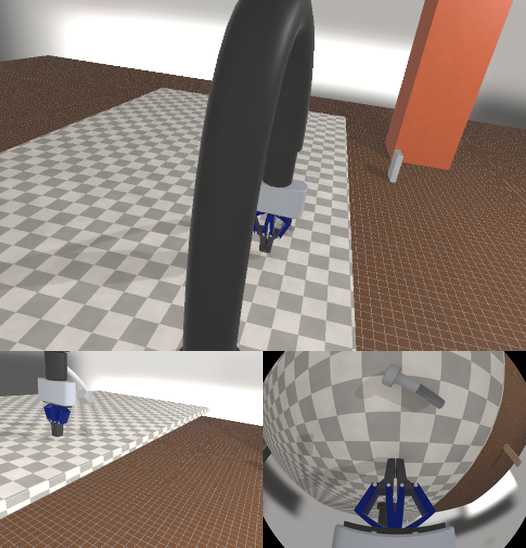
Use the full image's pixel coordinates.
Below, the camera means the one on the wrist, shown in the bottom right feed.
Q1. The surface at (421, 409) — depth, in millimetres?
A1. 93 mm

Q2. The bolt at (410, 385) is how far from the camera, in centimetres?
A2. 6.4 cm

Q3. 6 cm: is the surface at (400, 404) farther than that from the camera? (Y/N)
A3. Y

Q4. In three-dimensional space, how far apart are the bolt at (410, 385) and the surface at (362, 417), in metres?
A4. 0.067 m

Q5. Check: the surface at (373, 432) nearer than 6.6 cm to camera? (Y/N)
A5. N

